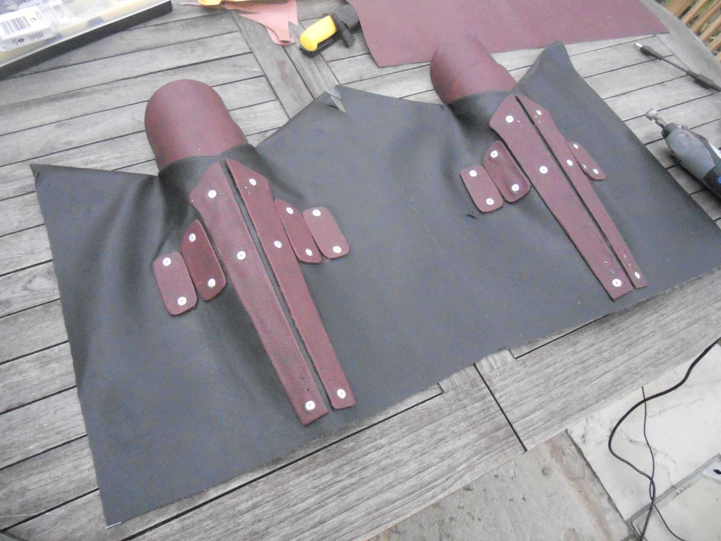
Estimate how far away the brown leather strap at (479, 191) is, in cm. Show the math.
Edges: (470, 166), (493, 210)
Actual span ≈ 6.7 cm
Apparent span = √((493 - 470)² + (210 - 166)²) = 50 px
Focal length ≈ 560 px
Distance from the camera = focal length × actual span / apparent span = 560 × 6.7 / 50 = 75.0 cm
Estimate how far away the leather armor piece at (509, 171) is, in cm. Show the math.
Edges: (488, 148), (521, 197)
Actual span ≈ 8.0 cm
Apparent span = √((521 - 488)² + (197 - 148)²) = 59 px
Distance from the camera = focal length × actual span / apparent span = 560 × 8.0 / 59 = 75.9 cm
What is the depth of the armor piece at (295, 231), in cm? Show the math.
Edges: (282, 200), (312, 263)
Actual span ≈ 8.3 cm
Apparent span = √((312 - 282)² + (263 - 200)²) = 70 px
Distance from the camera = focal length × actual span / apparent span = 560 × 8.3 / 70 = 66.4 cm
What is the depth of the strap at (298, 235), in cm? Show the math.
Edges: (283, 201), (312, 263)
Actual span ≈ 8.3 cm
Apparent span = √((312 - 283)² + (263 - 201)²) = 68 px
Distance from the camera = focal length × actual span / apparent span = 560 × 8.3 / 68 = 68.4 cm
